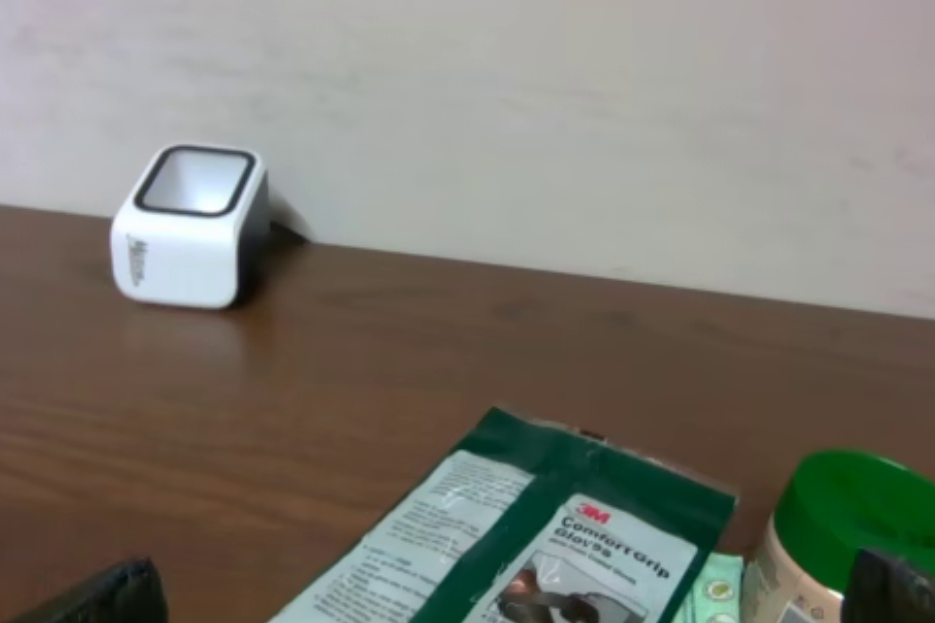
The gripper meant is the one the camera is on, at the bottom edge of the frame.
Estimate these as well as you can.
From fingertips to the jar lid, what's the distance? 20.9 cm.
